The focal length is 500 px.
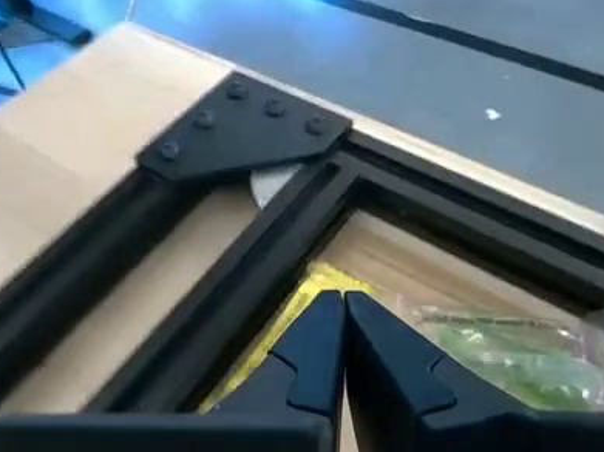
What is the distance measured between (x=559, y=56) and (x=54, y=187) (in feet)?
5.470

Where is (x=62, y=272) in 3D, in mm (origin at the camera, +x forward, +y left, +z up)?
(173, 83, -16)

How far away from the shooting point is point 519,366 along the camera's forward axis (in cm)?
15.2

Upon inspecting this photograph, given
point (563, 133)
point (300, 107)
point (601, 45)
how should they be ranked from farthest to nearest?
point (601, 45)
point (563, 133)
point (300, 107)

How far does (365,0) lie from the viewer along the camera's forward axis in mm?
1794

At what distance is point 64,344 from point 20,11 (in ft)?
6.988

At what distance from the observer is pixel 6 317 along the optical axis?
0.164 metres

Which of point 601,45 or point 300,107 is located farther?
point 601,45

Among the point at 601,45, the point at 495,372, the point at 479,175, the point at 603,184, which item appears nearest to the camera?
the point at 495,372

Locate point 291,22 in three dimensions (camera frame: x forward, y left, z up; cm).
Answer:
(175.1, 3.8, 71.3)

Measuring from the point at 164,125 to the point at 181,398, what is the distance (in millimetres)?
121

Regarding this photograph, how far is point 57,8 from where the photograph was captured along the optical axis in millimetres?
1891

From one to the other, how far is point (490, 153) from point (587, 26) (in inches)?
26.61

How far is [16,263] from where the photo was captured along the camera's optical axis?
0.593 feet

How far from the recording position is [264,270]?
16.6cm

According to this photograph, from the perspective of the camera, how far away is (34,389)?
0.155m

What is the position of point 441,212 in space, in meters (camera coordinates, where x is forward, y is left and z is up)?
(0.176, -0.049, 0.005)

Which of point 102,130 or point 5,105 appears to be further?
point 5,105

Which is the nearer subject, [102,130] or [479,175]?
[479,175]

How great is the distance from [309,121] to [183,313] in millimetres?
88

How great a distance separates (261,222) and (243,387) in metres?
0.115

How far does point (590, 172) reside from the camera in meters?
1.254

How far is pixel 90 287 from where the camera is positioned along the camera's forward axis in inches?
6.64
